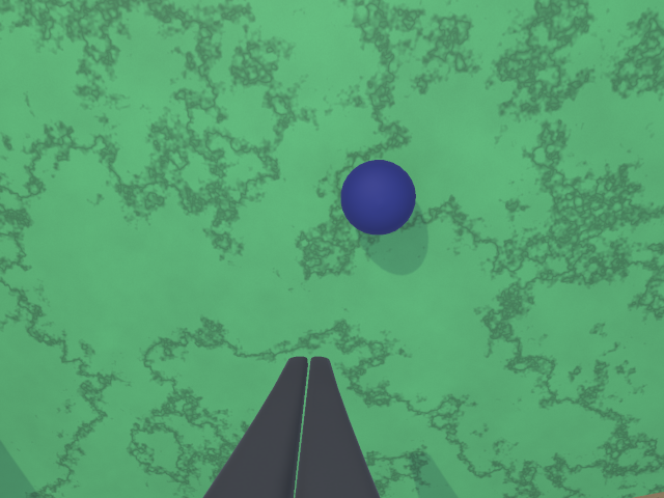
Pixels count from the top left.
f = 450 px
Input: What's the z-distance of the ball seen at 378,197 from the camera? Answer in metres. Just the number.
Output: 0.235
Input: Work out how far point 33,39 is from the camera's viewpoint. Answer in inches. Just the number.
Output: 10.0
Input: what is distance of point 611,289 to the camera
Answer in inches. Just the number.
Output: 11.5
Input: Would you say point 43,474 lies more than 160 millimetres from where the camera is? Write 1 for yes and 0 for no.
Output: 1
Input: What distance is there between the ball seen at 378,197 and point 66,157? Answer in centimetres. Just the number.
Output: 19.3
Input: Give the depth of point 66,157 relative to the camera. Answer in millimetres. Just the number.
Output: 275
